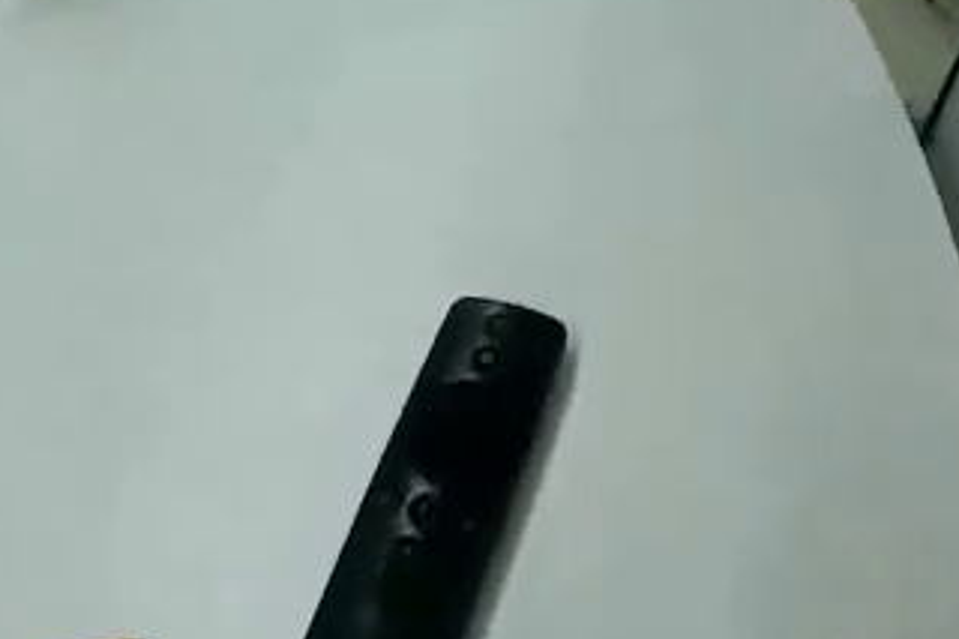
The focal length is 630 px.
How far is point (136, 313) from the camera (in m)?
0.216
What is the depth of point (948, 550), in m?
0.148
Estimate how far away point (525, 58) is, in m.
0.272
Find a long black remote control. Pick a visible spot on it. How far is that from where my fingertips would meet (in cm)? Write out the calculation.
Where the fingertips would meet: at (479, 590), depth ≈ 12.4 cm
Long black remote control: at (403, 592), depth ≈ 14.7 cm
Ahead = object depth − fingertip depth = 14.7 − 12.4 = 2.3 cm
Right of the fingertips ≈ -1.9 cm
Down from the fingertips ≈ 1.0 cm
Distance = √(ahead² + right² + down²) = √(2.3² + (-1.9)² + 1.0²) = 3.1 cm
